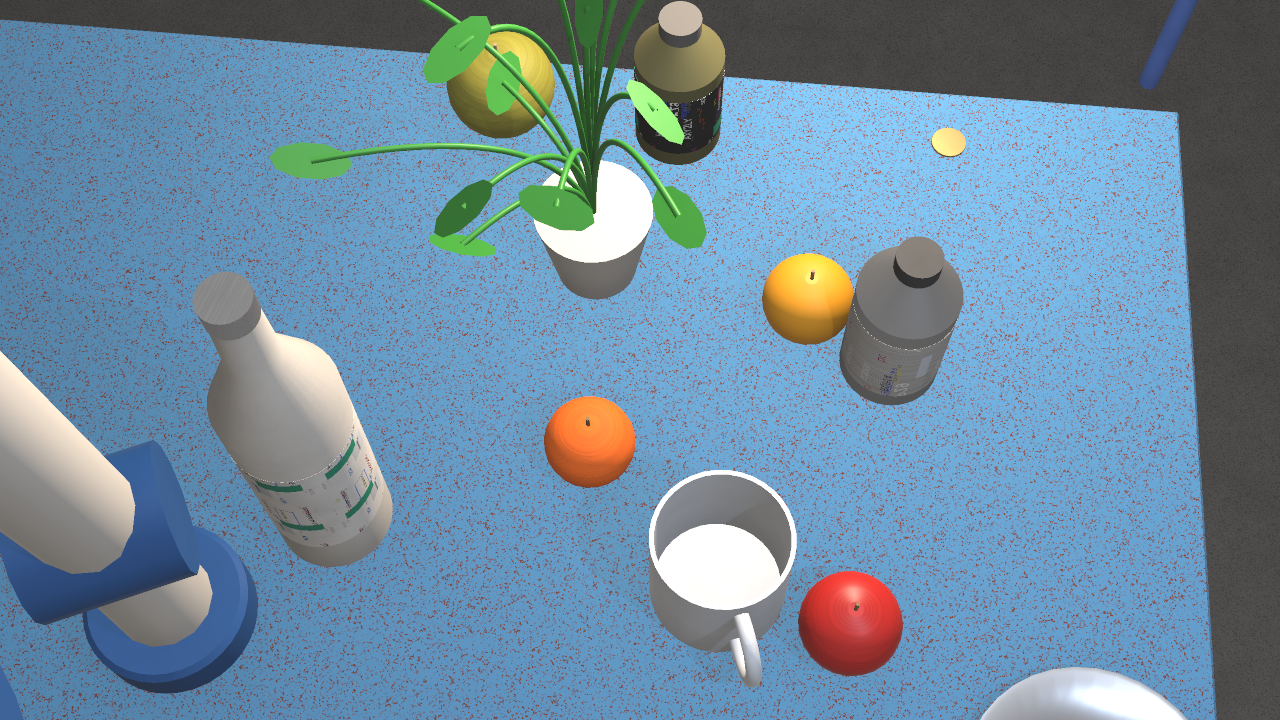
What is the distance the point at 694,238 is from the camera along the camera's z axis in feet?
2.720

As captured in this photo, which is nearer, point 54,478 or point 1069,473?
point 54,478

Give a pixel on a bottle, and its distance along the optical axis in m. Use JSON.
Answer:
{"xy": [900, 322], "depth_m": 0.965}

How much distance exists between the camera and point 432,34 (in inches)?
91.23

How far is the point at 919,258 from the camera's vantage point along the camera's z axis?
3.099 ft

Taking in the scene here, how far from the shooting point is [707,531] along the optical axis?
3.329 ft

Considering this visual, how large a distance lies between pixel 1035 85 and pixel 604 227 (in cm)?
140.8

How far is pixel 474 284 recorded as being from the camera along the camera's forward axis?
110.4 cm

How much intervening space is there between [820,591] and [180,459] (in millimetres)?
444

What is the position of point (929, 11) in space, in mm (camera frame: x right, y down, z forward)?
(442, -531, 2329)

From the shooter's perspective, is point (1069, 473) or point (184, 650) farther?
point (1069, 473)

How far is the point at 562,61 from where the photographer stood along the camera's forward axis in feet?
7.522

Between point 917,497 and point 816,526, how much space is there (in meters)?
0.072

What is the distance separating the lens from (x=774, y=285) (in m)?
1.046

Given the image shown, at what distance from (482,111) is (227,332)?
39.8 cm

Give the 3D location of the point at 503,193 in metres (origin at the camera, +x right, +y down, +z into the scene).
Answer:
(-0.102, -0.124, 1.139)

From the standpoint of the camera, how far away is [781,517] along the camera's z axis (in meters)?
0.940

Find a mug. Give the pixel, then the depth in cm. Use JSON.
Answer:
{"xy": [721, 563], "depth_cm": 100.5}

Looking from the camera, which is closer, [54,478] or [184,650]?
[54,478]
